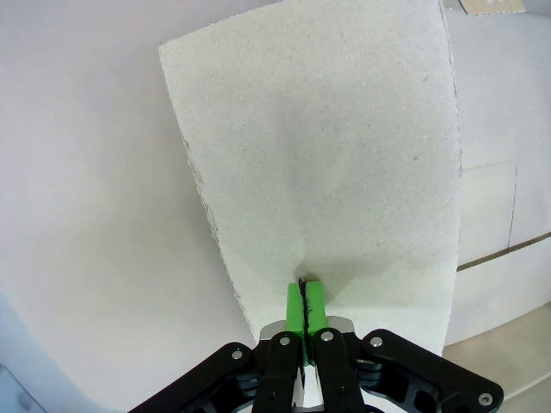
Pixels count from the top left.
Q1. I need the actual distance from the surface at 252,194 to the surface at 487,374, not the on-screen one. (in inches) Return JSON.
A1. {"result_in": 13}

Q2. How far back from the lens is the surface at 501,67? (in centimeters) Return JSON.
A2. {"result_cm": 18}

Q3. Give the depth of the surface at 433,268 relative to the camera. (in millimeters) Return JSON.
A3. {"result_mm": 130}

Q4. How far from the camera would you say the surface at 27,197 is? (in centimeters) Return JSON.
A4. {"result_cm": 24}

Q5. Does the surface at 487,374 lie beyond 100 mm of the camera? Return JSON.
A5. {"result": true}

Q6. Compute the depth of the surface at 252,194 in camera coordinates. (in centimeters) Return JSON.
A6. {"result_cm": 13}

